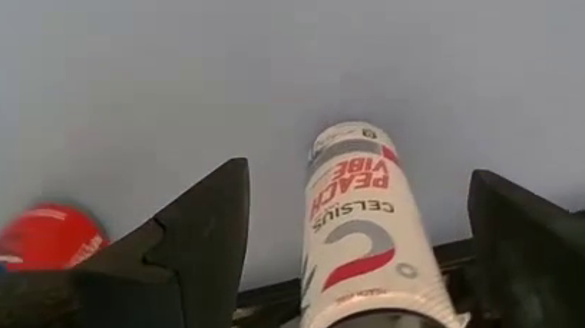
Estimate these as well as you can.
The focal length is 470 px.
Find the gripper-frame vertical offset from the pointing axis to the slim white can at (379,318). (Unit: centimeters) down by 5.9 centimeters
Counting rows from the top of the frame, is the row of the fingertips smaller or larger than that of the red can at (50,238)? smaller
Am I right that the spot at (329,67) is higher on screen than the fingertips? yes
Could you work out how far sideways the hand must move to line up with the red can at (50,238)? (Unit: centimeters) left by 16.3 centimeters
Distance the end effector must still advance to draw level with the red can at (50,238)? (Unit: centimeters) about 12.1 centimeters
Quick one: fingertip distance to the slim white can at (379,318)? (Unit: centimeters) about 6.2 centimeters
